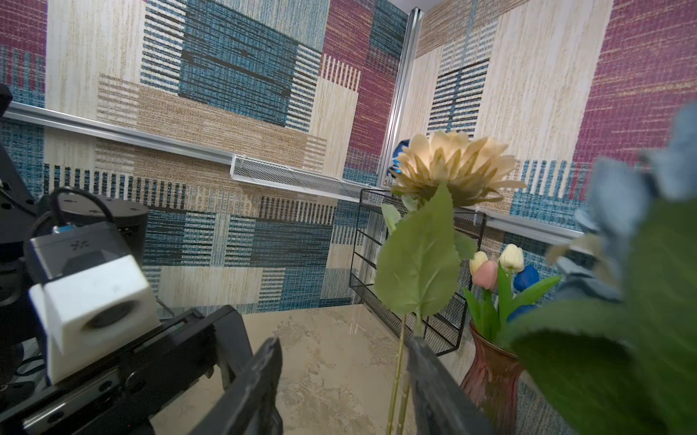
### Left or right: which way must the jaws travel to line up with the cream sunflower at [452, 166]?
Right

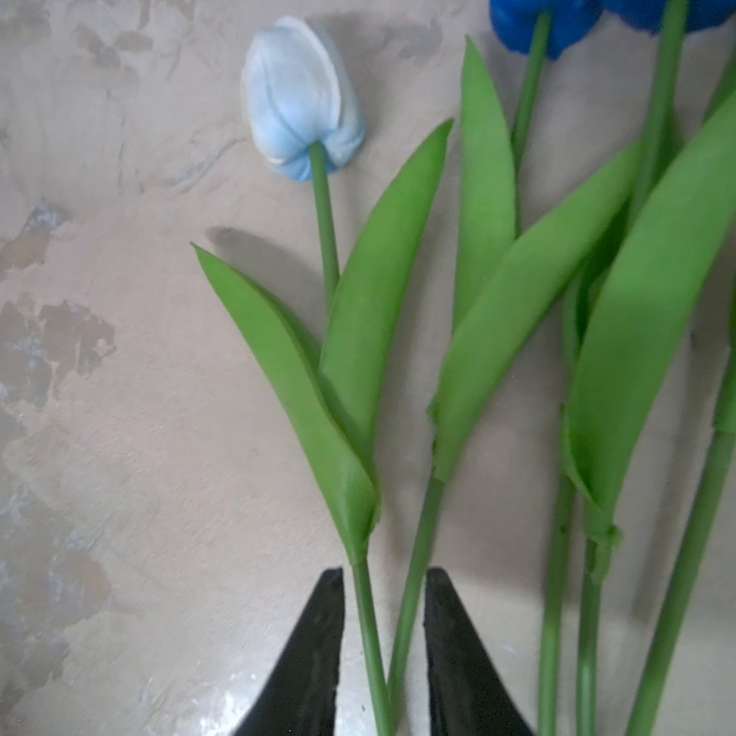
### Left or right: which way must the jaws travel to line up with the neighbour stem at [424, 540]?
Right

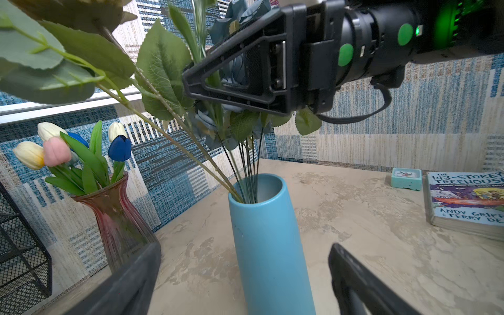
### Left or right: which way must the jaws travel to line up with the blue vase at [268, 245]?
Right

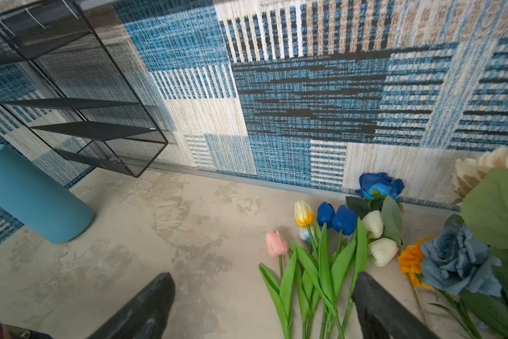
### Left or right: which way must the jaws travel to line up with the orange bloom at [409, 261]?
Right

